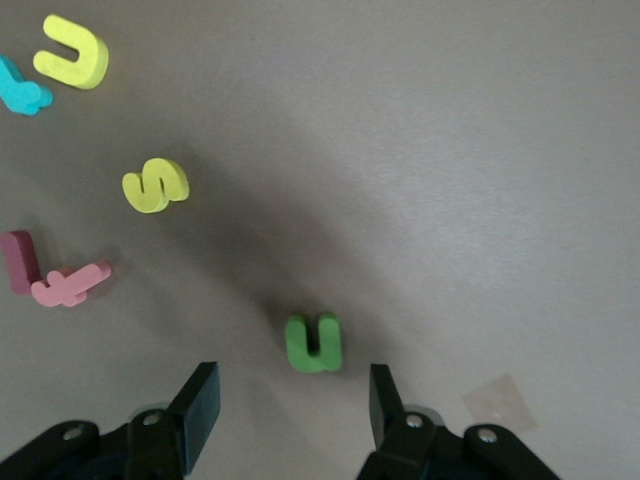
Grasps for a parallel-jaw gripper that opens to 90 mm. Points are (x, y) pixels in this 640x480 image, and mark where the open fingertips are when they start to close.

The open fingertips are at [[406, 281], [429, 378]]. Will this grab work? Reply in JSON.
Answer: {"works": false, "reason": "misses"}

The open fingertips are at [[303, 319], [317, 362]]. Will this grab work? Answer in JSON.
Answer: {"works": false, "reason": "too_narrow"}

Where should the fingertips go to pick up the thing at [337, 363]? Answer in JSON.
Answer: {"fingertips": [[265, 341], [364, 339]]}

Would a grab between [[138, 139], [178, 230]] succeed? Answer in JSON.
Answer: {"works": true}

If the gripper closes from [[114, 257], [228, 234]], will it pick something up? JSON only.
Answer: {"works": false, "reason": "misses"}

